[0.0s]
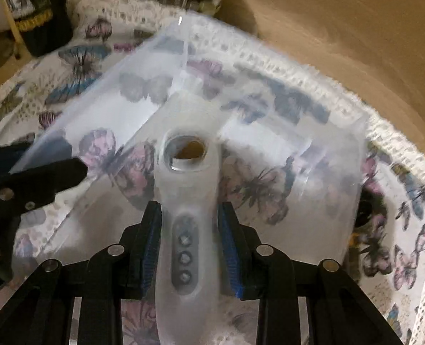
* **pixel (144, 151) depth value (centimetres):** 17
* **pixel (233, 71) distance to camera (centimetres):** 22
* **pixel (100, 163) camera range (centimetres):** 16
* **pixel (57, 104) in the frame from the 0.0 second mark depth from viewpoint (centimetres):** 17
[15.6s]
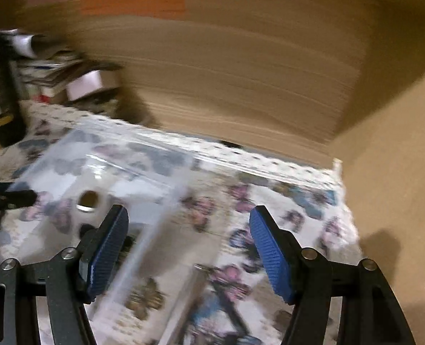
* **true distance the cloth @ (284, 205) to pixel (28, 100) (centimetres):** 48
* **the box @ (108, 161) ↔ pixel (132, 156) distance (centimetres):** 4
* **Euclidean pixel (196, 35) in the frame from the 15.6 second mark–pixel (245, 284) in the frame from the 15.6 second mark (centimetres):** 36
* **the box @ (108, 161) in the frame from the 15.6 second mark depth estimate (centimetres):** 31
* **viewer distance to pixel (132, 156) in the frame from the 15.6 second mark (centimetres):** 33
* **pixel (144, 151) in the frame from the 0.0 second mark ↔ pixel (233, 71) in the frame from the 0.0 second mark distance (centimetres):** 13
